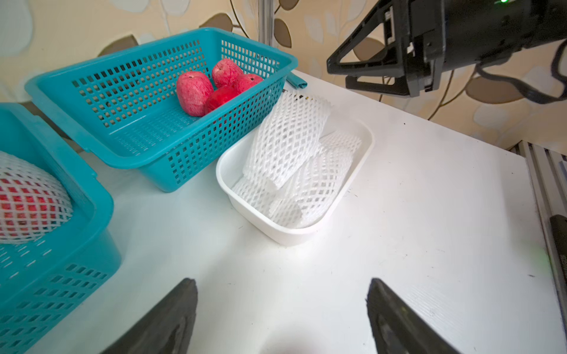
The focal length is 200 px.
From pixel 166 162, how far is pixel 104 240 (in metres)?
0.10

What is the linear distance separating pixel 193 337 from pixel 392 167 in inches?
15.01

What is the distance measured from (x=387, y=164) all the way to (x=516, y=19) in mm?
242

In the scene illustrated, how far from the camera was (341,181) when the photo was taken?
0.25m

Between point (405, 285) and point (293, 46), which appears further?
point (293, 46)

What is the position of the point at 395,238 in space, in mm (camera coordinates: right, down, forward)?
(164, 85, 286)

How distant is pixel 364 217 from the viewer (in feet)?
0.99

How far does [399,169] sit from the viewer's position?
0.37 metres

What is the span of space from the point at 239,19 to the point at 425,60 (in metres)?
0.53

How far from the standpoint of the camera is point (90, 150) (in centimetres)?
21.0

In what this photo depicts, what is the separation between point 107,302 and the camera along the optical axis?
215 mm

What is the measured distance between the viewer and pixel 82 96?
0.32m

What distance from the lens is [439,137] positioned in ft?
1.43

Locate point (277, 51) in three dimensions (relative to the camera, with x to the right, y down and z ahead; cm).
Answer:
(-1.0, -23.3, 39.8)

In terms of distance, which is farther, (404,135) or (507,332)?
(404,135)

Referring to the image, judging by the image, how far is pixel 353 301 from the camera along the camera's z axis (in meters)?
0.23

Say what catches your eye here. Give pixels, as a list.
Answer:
- shed foam nets [288,147]
- white tray [277,237]

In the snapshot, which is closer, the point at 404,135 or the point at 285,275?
the point at 285,275
